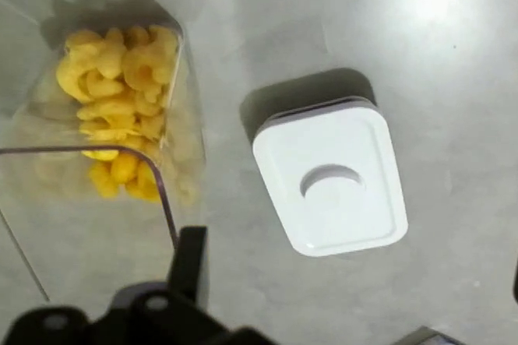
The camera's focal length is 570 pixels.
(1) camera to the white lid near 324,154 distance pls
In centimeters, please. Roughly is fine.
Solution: About 45 cm.
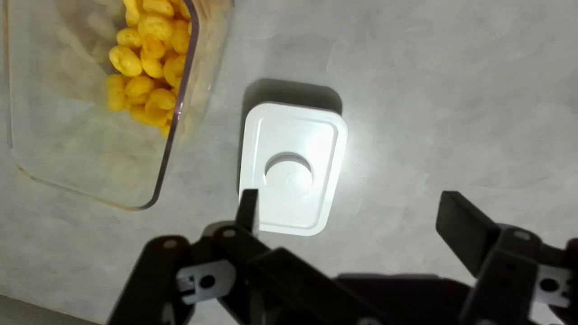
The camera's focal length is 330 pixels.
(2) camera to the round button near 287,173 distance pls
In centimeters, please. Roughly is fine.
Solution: About 35 cm.
